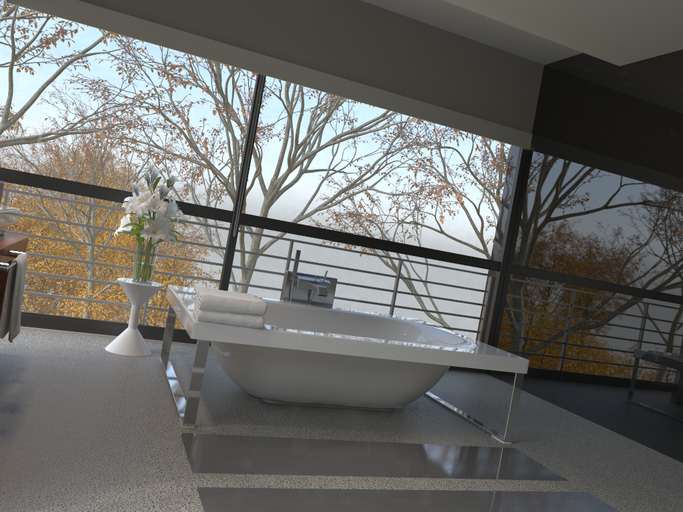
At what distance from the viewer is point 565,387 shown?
4.73 m

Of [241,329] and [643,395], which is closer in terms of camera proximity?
[241,329]

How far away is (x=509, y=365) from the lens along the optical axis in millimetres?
3418

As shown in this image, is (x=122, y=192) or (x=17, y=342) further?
(x=122, y=192)

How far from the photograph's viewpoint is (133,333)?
4007 mm

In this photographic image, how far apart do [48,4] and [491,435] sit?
4.09m

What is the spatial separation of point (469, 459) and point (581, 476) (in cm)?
61

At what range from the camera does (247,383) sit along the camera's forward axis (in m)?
3.31

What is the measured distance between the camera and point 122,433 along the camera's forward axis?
8.43ft

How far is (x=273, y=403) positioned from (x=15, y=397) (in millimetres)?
1316

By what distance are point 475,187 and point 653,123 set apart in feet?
10.8

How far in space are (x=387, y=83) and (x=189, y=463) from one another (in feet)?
12.0

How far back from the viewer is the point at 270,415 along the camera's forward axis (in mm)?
3185

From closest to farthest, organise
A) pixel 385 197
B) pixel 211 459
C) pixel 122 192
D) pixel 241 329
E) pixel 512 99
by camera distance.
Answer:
pixel 211 459
pixel 241 329
pixel 122 192
pixel 512 99
pixel 385 197

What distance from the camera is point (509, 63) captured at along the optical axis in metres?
5.49

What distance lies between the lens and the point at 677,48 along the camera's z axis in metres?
4.23

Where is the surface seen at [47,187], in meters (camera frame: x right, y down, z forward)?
(-2.08, -0.45, 4.19)

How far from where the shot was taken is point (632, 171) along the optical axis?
4.47 metres

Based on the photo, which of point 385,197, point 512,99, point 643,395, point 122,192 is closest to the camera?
point 643,395

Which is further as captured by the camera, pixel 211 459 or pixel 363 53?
pixel 363 53

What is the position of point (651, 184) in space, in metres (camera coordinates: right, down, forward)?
(2.25, -0.48, 4.29)

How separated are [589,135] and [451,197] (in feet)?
8.55

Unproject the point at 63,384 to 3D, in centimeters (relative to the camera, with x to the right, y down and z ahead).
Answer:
(-145, 70, 309)
